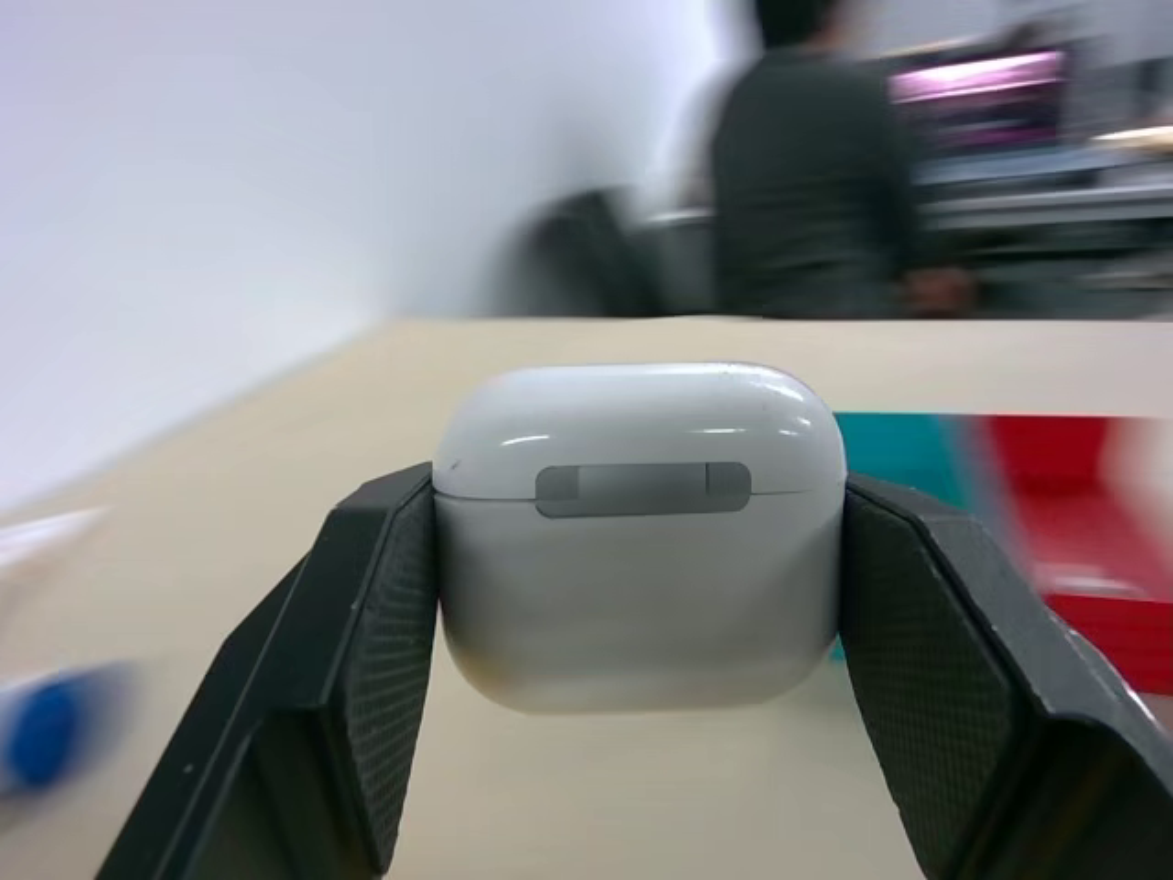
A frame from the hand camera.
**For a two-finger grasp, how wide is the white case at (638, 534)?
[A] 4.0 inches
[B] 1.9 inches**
B

